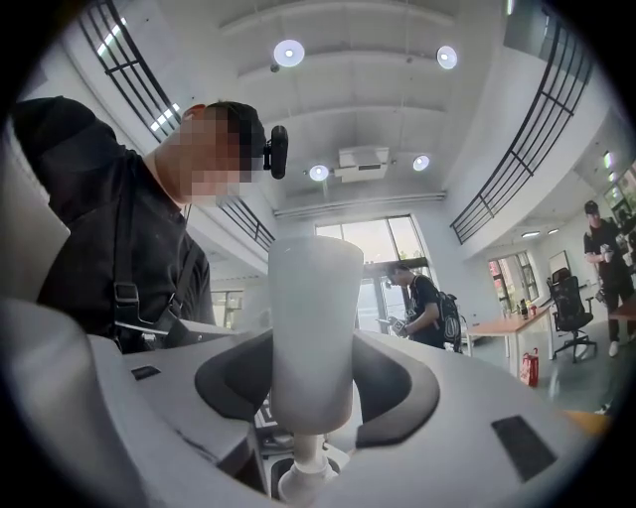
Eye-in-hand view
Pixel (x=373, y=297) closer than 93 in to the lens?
Nope.
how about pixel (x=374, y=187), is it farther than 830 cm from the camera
Nope.
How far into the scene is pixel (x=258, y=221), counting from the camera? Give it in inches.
Measured from the camera, pixel (x=258, y=221) is 191.7 in away.
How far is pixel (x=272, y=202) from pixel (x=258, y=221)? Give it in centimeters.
Pixel (x=272, y=202) and pixel (x=258, y=221) are 183.4 cm apart.
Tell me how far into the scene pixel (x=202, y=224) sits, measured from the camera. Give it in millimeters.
Measured from the camera, pixel (x=202, y=224) is 2217 mm away.
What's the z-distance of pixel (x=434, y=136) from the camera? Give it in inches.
From where the picture was taken, pixel (x=434, y=136) is about 167.9 in away.
